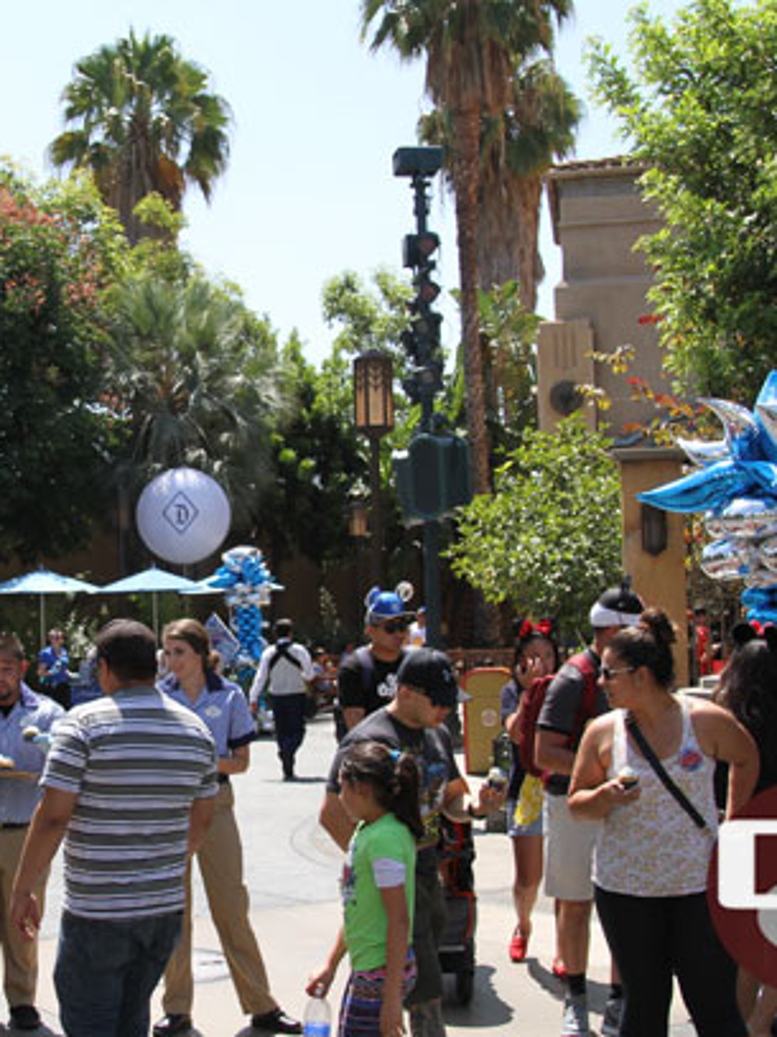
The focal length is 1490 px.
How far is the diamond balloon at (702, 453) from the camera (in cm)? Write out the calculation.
Edge pixels: (679, 447), (728, 447)
Actual span: about 25.3 cm
Span in the image = 728 - 679 = 49 px
Depth = focal length * actual span / span in the image = 1490 * 25.3 / 49 = 769.3 cm
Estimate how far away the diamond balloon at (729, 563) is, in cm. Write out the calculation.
Edge pixels: (699, 560), (753, 560)
Actual span: about 25.1 cm
Span in the image = 753 - 699 = 54 px
Depth = focal length * actual span / span in the image = 1490 * 25.1 / 54 = 692.6 cm
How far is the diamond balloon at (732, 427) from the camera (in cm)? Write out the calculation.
Edge pixels: (705, 398), (732, 451)
Actual span: about 28.5 cm
Span in the image = sqrt((732 - 705)^2 + (451 - 398)^2) = 59 px
Depth = focal length * actual span / span in the image = 1490 * 28.5 / 59 = 719.7 cm
